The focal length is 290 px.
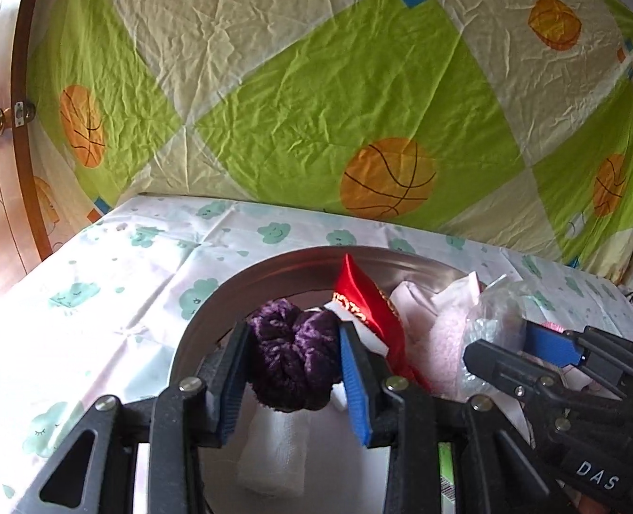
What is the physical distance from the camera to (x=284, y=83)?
343 mm

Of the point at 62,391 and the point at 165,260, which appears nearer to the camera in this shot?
the point at 62,391

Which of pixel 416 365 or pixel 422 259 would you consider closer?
pixel 416 365

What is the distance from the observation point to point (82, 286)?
0.240 metres

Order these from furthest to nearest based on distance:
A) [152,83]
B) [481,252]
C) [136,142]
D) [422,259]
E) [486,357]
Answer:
[481,252], [136,142], [152,83], [422,259], [486,357]

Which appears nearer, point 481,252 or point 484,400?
point 484,400

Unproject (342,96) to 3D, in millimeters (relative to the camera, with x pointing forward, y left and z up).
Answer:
(349, -39, 218)

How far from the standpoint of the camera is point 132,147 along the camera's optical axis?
392 millimetres

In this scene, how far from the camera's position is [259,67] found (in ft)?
1.079

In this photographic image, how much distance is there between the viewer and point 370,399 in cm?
7.4

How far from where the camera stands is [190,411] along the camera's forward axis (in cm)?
6.7

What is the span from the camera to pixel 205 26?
290 mm

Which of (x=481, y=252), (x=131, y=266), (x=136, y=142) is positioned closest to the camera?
(x=131, y=266)

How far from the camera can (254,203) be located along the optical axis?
46.6 cm

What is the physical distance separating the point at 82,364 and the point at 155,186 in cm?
36.8

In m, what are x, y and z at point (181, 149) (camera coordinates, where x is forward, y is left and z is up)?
(0.399, 0.213, 0.173)

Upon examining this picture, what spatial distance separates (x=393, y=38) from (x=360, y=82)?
0.086m

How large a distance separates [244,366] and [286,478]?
7.3cm

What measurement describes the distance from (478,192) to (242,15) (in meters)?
0.458

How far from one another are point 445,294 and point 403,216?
252 mm

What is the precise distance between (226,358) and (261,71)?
1.246ft

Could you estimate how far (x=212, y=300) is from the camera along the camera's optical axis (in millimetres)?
178

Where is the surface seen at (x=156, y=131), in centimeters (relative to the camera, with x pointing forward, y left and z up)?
(37.9, 25.3, 20.4)
